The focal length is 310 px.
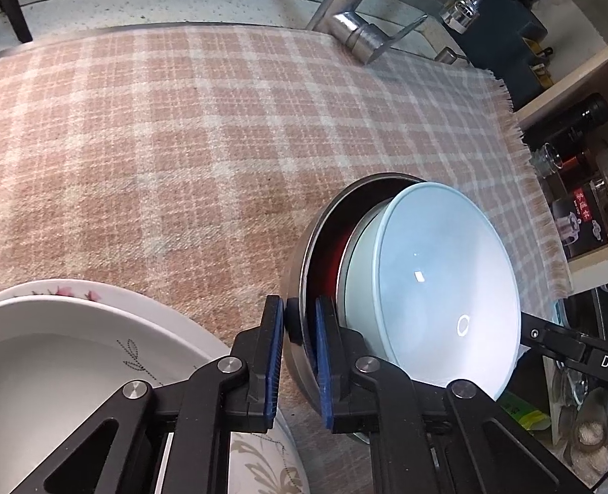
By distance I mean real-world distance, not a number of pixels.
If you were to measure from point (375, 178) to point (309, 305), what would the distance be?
0.07m

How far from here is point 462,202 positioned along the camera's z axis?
147mm

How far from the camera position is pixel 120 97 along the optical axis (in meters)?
0.17

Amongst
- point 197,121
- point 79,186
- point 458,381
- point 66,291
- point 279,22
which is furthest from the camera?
point 279,22

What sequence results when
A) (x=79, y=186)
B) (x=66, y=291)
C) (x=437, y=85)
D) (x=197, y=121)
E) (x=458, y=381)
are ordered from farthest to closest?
(x=437, y=85), (x=197, y=121), (x=79, y=186), (x=66, y=291), (x=458, y=381)

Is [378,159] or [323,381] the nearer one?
[323,381]

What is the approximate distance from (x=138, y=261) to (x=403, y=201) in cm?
13.8

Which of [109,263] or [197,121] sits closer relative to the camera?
[109,263]

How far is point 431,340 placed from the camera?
0.14m

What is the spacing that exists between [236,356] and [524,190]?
51.9 centimetres

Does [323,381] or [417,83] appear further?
[417,83]

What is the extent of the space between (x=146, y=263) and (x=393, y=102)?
28.6 centimetres

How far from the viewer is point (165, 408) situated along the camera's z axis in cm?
6.7

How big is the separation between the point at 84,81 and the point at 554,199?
2.299 feet

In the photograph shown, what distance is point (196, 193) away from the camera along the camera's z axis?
0.582 feet

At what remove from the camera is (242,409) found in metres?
0.07

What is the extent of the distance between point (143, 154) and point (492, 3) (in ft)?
2.15

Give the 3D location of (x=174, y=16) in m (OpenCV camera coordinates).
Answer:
(-0.143, -0.248, 0.250)

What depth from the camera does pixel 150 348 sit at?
10.6 centimetres

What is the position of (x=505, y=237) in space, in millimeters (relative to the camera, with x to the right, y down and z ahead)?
(254, -7, 335)

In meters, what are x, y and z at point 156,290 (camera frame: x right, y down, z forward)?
(-0.079, 0.024, 0.154)

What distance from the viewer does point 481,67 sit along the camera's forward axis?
457 millimetres

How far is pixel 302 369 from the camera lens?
0.11m
